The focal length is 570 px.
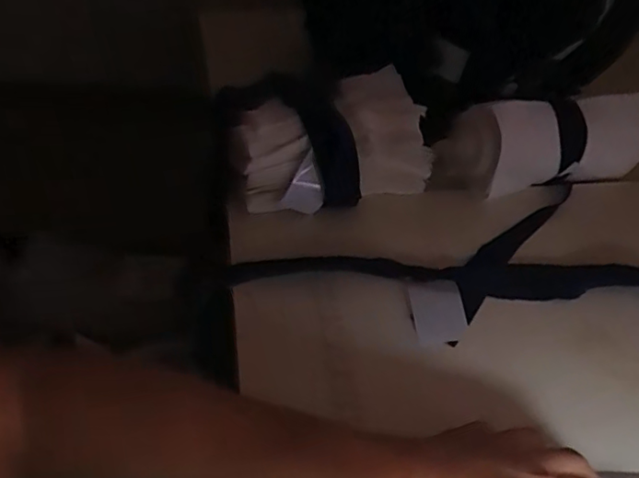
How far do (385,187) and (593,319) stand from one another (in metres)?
0.221

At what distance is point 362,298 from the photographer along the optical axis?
47.4 cm

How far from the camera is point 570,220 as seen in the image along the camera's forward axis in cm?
56.3

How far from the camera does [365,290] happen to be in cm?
48.0

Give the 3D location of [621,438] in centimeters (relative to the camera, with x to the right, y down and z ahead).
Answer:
(21.9, 14.5, 41.7)

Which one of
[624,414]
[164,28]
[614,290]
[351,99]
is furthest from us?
[164,28]

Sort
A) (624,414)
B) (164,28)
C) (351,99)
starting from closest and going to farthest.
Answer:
(624,414) → (351,99) → (164,28)

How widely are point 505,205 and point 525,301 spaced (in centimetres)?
12.4

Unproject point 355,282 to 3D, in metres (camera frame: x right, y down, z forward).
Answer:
(0.031, 0.037, 0.484)

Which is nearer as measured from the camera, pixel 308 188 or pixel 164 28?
pixel 308 188

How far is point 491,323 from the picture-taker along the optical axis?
47.0 centimetres

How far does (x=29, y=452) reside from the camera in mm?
282

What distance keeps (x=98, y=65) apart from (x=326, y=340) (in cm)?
63.2

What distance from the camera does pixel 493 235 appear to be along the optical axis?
21.60 inches

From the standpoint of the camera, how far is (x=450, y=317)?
1.522ft

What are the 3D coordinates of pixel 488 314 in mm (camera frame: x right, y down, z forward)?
(140, 63, 475)

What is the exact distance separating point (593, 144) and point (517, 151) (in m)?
0.087

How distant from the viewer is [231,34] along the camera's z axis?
81.0 centimetres

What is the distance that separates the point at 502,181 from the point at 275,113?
0.779 feet

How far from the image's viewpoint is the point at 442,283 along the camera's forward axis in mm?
485

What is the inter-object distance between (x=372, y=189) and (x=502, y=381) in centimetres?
22.4
